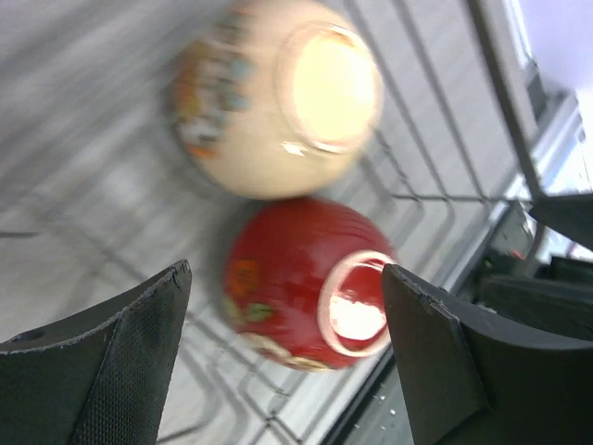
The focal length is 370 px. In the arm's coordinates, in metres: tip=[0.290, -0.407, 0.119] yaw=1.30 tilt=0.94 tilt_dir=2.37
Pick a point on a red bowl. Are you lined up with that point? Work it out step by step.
Red bowl: pixel (303, 300)
Where the gripper would land if lowered straight down: (202, 240)
Offset right in the picture ≈ 0.027 m
Offset up in the picture ≈ -0.025 m
Picture right, in the arm's axes = (cos(yaw), sin(yaw)) = (cos(1.30), sin(1.30)) = (0.267, 0.964)
Picture up, in the arm's axes = (-sin(yaw), cos(yaw)) = (-0.964, 0.267)
Move = offset right × picture right + offset up × picture up = 0.027 × (0.267, 0.964) + (-0.025) × (-0.964, 0.267) = (0.031, 0.019) m
Target = tip + move = (0.290, -0.407) + (0.031, 0.019) = (0.321, -0.388) m
Distance to move = √(0.031² + 0.019²) = 0.036 m
Lined up (within 0.02 m)? 0.036 ≥ 0.02, so no
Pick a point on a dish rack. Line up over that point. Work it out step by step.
Dish rack: pixel (106, 203)
Where the gripper would land if lowered straight down: (202, 240)
Offset right in the picture ≈ -0.056 m
Offset up in the picture ≈ 0.025 m
Picture right, in the arm's axes = (cos(yaw), sin(yaw)) = (cos(1.30), sin(1.30)) = (0.267, 0.964)
Picture up, in the arm's axes = (-sin(yaw), cos(yaw)) = (-0.964, 0.267)
Move = offset right × picture right + offset up × picture up = -0.056 × (0.267, 0.964) + 0.025 × (-0.964, 0.267) = (-0.039, -0.047) m
Target = tip + move = (0.290, -0.407) + (-0.039, -0.047) = (0.251, -0.454) m
Distance to move = √((-0.039)² + (-0.047)²) = 0.061 m
Lined up before the move (within 0.02 m)? 0.061 ≥ 0.02, so no
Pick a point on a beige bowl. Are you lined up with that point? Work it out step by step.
Beige bowl: pixel (279, 93)
Where the gripper would land if lowered straight down: (202, 240)
Offset right in the picture ≈ 0.005 m
Offset up in the picture ≈ 0.074 m
Picture right, in the arm's axes = (cos(yaw), sin(yaw)) = (cos(1.30), sin(1.30)) = (0.267, 0.964)
Picture up, in the arm's axes = (-sin(yaw), cos(yaw)) = (-0.964, 0.267)
Move = offset right × picture right + offset up × picture up = 0.005 × (0.267, 0.964) + 0.074 × (-0.964, 0.267) = (-0.070, 0.025) m
Target = tip + move = (0.290, -0.407) + (-0.070, 0.025) = (0.220, -0.382) m
Distance to move = √((-0.070)² + 0.025²) = 0.074 m
Lined up (within 0.02 m)? 0.074 ≥ 0.02, so no
